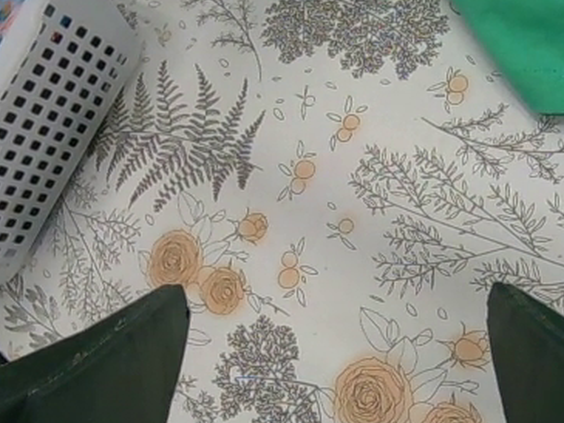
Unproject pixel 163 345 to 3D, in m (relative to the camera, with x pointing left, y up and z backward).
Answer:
(0.025, -0.028, -0.132)

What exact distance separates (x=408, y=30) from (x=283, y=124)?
0.289 ft

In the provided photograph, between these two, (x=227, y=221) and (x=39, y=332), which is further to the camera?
(x=39, y=332)

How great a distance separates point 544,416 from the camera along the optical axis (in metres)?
0.104

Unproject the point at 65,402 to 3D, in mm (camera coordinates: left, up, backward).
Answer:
(30, -27, -88)

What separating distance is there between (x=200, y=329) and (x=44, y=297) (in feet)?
0.431

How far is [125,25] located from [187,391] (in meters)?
0.233

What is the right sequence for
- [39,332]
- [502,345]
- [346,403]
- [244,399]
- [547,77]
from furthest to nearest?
[39,332]
[244,399]
[346,403]
[547,77]
[502,345]

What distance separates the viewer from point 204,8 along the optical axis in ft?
1.352

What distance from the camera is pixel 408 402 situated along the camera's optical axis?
279 mm

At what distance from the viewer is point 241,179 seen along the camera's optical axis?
361 millimetres

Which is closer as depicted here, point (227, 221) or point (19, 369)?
point (19, 369)

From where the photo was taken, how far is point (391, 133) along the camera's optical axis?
31.9cm

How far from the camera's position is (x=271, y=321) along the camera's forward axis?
0.327m

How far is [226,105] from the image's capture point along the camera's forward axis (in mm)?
381

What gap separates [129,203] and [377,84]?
17.8 centimetres

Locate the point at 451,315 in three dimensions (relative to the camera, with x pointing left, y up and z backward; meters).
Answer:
(-0.080, -0.049, -0.279)

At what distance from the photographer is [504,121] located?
0.950 ft

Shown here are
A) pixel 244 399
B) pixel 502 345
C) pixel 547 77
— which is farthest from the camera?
pixel 244 399

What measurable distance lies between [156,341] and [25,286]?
1.106 feet

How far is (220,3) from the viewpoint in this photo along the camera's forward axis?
0.406m

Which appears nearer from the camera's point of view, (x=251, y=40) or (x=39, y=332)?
(x=251, y=40)

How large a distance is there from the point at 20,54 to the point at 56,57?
0.129 ft
